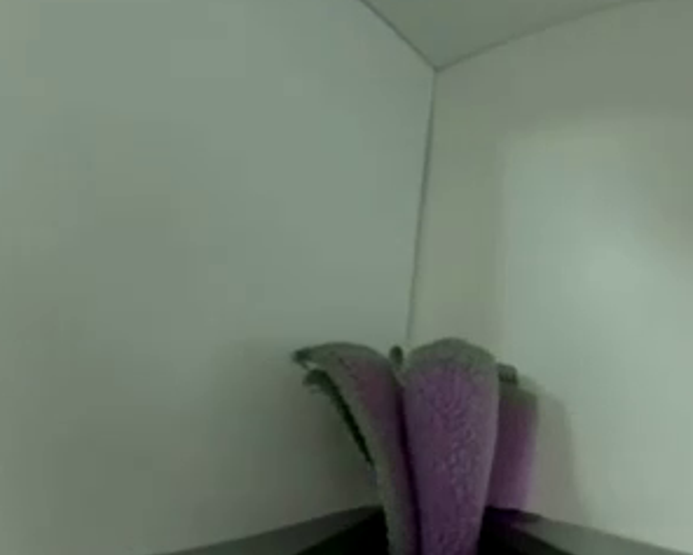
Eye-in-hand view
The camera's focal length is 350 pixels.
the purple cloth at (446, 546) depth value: 7 centimetres
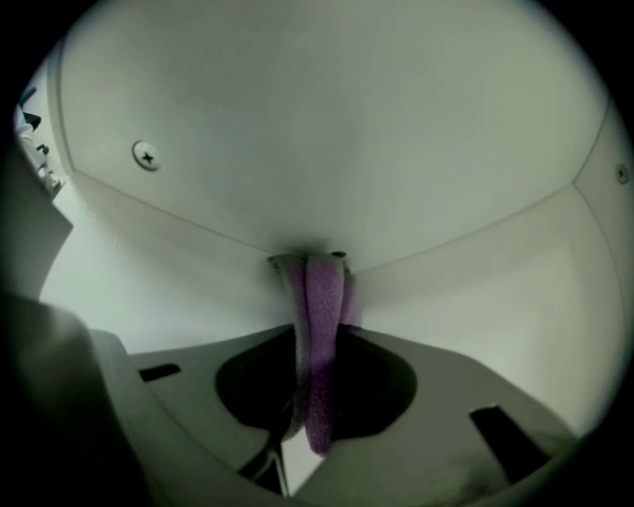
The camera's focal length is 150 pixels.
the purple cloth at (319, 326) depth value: 9 centimetres
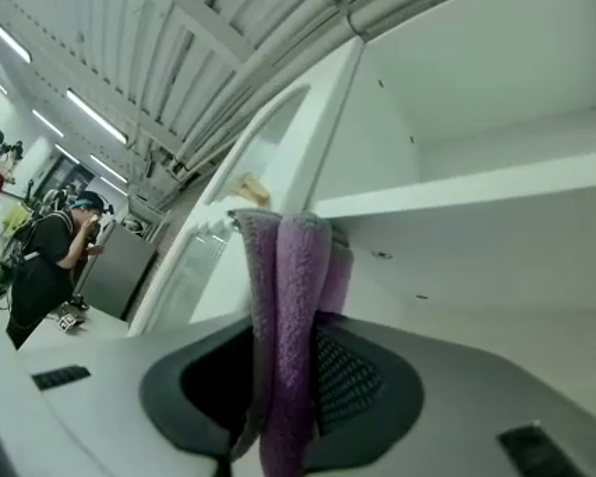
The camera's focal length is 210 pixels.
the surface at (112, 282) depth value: 172 centimetres
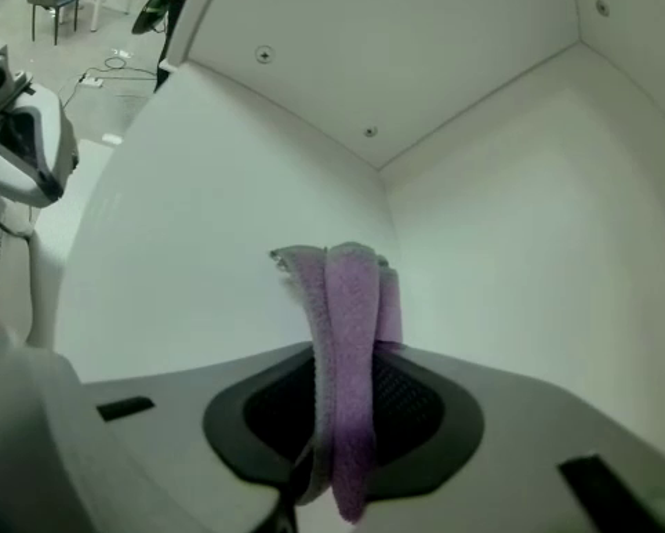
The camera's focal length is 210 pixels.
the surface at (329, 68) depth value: 13 centimetres
